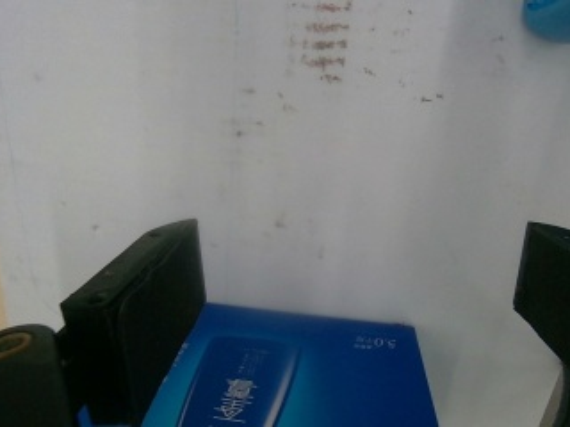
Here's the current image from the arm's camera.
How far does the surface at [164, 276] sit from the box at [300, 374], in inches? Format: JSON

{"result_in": 8.2}

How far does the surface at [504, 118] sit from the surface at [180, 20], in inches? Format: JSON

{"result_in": 9.4}

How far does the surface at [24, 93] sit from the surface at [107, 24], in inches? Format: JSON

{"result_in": 3.4}

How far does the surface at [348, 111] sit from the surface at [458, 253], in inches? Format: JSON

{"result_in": 5.6}

